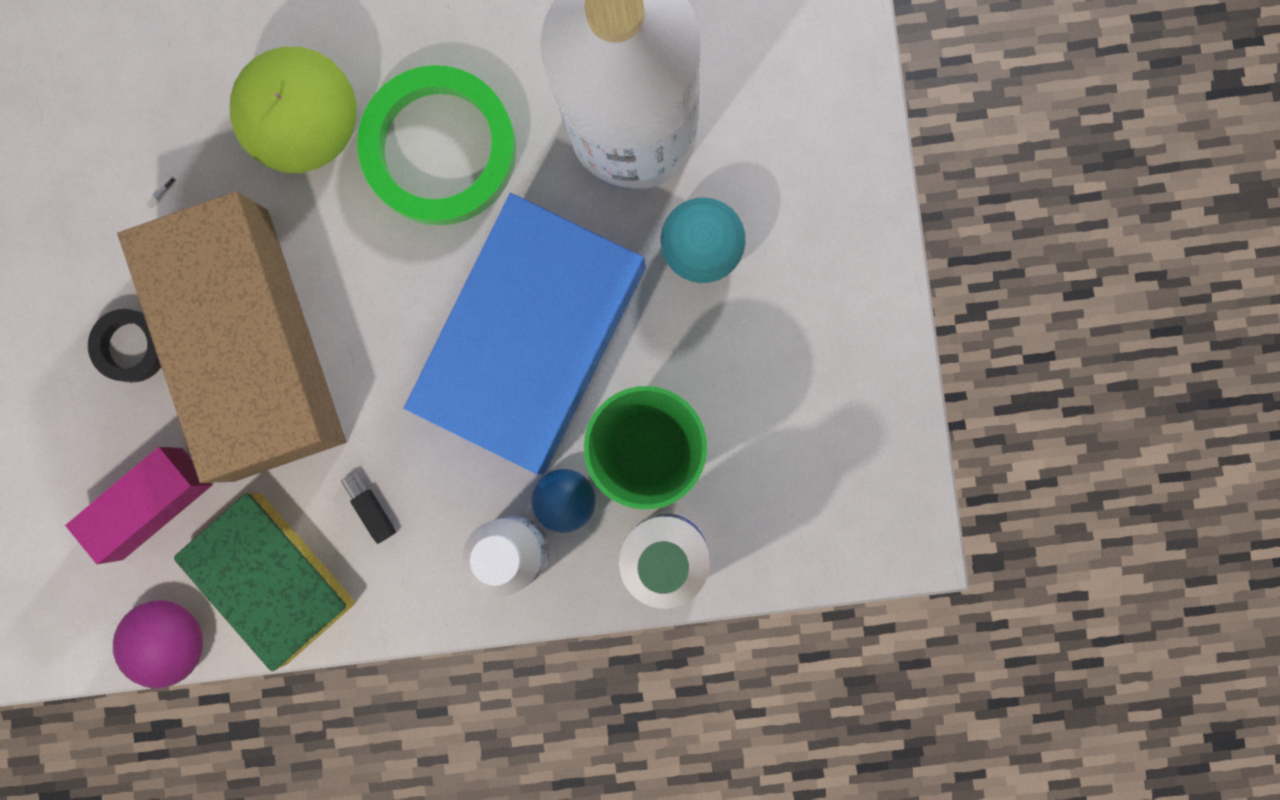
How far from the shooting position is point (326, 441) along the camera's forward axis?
3.651 feet

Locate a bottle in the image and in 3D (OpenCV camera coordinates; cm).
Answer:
(505, 555), at (-8.2, 9.5, 105.9)

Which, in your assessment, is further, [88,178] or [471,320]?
[88,178]

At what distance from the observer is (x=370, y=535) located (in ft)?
3.82

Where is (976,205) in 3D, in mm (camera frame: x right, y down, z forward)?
(346, -200, 1778)

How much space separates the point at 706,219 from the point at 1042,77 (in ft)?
2.58

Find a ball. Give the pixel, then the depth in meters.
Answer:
(157, 644), 1.121 meters

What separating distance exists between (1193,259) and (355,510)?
0.99 meters

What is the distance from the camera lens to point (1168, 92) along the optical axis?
177.7cm

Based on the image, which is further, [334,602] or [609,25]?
[334,602]

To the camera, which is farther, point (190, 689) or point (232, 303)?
point (190, 689)

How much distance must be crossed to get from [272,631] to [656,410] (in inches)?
11.49

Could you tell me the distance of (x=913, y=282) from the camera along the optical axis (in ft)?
3.85

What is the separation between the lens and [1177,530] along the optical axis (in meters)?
1.76

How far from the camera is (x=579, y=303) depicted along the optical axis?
1118 mm

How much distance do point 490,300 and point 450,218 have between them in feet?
0.25

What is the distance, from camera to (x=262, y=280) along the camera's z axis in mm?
1100

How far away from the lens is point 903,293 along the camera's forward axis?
1173 millimetres

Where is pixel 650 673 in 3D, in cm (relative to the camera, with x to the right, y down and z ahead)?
(1.1, 27.9, 177.0)
